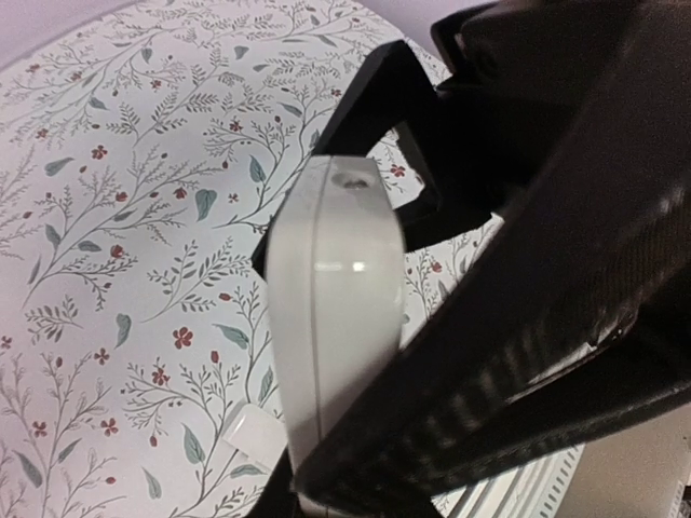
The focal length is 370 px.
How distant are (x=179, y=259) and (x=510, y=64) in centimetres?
28.1

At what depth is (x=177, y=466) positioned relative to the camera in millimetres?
222

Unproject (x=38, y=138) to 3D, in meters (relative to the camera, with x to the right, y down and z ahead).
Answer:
(-0.312, -0.118, 0.276)

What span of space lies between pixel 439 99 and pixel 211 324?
24.0cm

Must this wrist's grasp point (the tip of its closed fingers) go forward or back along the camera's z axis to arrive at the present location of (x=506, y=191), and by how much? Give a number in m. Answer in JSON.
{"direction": "forward", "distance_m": 0.019}

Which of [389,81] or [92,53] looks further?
[92,53]

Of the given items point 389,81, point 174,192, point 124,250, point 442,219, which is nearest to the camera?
point 389,81

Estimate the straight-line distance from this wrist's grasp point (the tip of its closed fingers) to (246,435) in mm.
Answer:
185

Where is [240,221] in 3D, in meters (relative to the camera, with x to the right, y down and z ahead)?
(-0.090, -0.028, 0.316)

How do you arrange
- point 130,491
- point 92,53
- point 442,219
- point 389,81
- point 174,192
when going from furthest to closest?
point 92,53
point 174,192
point 130,491
point 442,219
point 389,81

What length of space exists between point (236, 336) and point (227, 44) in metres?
0.358

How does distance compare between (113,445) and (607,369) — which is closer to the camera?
(607,369)

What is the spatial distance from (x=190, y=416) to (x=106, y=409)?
67mm

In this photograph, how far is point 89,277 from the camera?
9.95 inches

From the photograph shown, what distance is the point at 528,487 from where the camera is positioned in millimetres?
295

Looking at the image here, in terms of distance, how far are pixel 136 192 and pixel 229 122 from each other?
0.122m

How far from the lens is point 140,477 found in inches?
8.23

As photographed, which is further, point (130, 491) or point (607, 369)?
point (130, 491)

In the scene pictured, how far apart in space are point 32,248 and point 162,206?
12.8 cm

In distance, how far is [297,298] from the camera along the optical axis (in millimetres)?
40

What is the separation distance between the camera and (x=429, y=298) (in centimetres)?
34.6

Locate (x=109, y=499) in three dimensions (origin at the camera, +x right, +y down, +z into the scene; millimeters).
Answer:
(-173, 182, 193)

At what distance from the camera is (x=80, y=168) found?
11.12 inches

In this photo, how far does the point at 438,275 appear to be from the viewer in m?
0.360

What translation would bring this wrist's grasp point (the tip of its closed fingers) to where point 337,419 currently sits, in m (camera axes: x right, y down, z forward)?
(-0.001, -0.030, -0.045)

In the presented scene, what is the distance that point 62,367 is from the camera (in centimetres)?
21.9

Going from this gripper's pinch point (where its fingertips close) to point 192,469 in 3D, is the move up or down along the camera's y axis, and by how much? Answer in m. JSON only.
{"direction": "down", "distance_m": 0.107}
